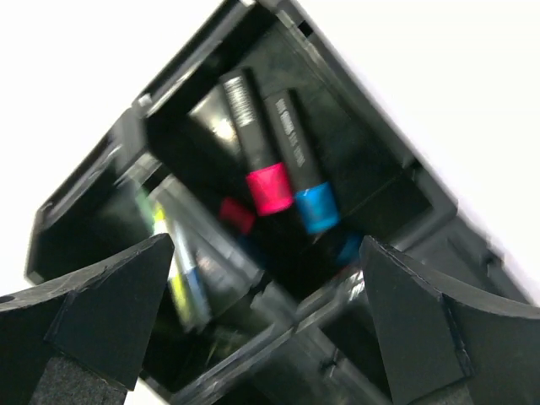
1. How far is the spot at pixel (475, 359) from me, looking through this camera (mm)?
Depth: 62 mm.
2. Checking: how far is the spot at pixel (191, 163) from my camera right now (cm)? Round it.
Approximately 23 cm.
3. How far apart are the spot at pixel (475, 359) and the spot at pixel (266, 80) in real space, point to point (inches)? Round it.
I'd say 9 in.
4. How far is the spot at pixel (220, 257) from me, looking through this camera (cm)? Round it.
Roughly 20 cm.
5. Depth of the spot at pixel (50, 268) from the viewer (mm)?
Close to 230 mm.
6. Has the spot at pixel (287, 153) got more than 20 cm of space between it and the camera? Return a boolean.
True
